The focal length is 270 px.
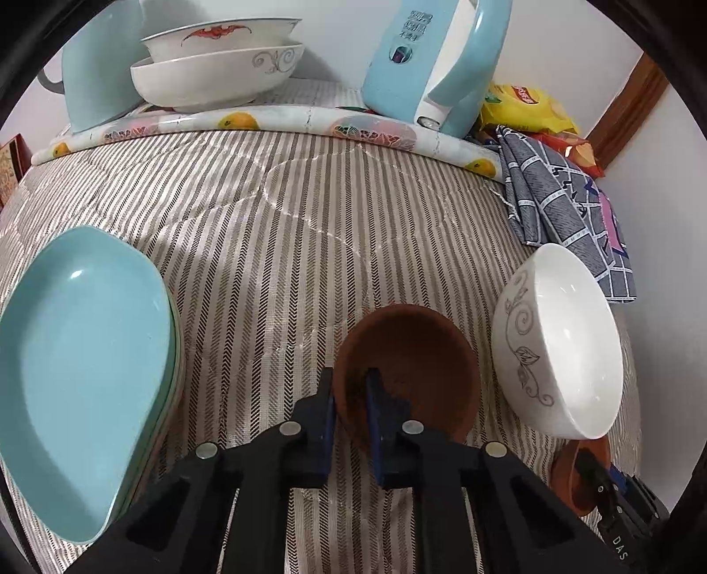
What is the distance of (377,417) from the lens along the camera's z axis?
0.085 metres

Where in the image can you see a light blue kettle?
(433, 66)

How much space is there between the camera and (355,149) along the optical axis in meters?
0.217

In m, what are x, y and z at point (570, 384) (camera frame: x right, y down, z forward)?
(0.160, 0.056, 0.142)

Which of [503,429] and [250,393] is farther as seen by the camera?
[503,429]

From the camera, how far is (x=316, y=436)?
78 mm

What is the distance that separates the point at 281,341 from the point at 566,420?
0.479 ft

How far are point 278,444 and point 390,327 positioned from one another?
0.244 feet

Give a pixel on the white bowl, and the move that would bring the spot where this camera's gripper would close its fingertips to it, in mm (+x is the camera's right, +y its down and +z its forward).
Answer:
[561, 344], offset (158, -7, 24)

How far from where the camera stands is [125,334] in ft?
0.243

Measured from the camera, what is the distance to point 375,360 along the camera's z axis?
0.426ft

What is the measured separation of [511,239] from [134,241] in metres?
0.307

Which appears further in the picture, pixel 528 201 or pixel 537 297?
pixel 528 201

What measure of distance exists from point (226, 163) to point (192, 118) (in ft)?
0.250

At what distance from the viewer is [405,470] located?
6.5cm

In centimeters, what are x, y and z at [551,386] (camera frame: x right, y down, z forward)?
(8.8, 3.5, 9.1)

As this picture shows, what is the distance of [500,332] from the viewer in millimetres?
129

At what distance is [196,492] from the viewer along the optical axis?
4.8 cm

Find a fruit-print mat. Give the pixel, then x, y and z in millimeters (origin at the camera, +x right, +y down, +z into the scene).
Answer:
[264,121], at (-73, -162, 188)

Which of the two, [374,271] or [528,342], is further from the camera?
[374,271]
